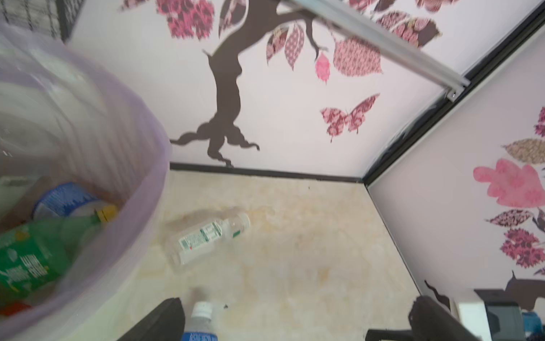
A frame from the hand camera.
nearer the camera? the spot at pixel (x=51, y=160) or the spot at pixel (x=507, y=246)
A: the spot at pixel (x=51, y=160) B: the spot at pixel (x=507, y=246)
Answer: A: the spot at pixel (x=51, y=160)
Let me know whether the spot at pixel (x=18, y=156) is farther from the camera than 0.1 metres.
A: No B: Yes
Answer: B: Yes
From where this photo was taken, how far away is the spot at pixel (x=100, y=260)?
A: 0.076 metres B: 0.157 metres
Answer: B: 0.157 metres
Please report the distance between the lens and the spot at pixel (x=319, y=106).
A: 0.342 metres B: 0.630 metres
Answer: B: 0.630 metres
